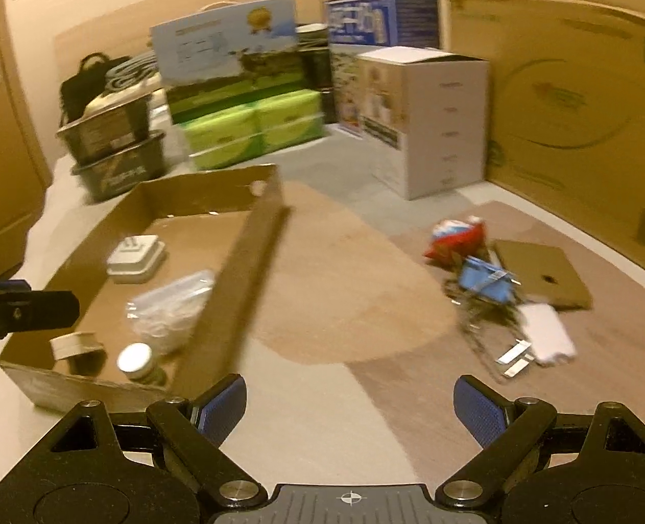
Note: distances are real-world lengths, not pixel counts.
Question: Tell me the distance between the spot at (428, 192) and the spot at (622, 184).
Answer: around 25.5 cm

Question: What's the depth to the spot at (406, 306)?
Answer: around 33.6 cm

Question: Tell me by how much the spot at (110, 40) is farther from the camera than the spot at (622, 184).
Answer: around 97.7 cm

Question: Which is farther out, the spot at (644, 397) or the spot at (428, 192)?
Answer: the spot at (428, 192)

